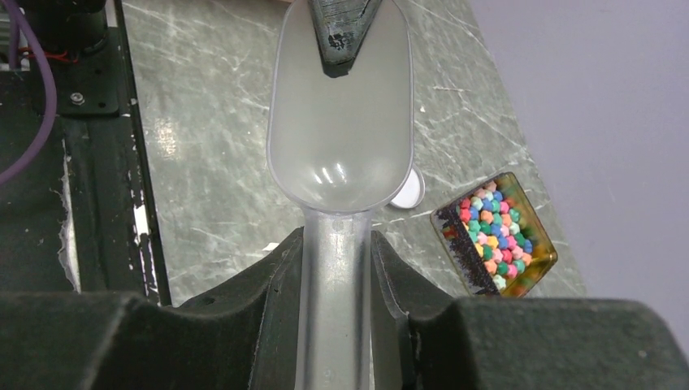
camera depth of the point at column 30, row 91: 34 cm
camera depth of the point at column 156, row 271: 35 cm
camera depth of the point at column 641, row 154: 59 cm
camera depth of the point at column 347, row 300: 13 cm
